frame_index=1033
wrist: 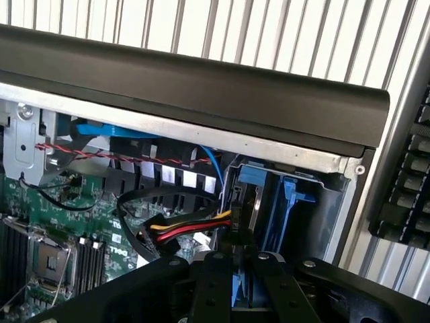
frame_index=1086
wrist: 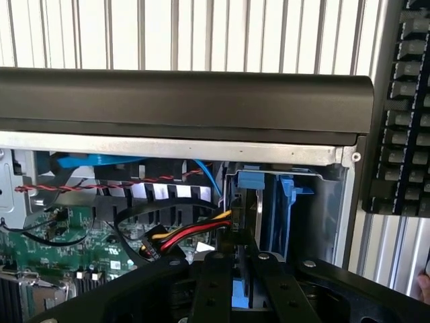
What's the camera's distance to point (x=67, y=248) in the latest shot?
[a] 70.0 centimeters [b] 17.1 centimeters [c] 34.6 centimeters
c
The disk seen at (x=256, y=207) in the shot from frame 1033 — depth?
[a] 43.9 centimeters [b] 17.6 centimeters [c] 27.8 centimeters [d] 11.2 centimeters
b
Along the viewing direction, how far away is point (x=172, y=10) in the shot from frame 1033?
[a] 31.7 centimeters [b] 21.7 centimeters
a
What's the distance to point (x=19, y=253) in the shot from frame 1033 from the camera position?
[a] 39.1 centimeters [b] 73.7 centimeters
a
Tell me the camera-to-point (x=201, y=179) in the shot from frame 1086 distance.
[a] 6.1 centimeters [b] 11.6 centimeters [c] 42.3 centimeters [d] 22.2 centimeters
d
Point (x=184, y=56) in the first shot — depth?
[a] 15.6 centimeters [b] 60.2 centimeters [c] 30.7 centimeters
a
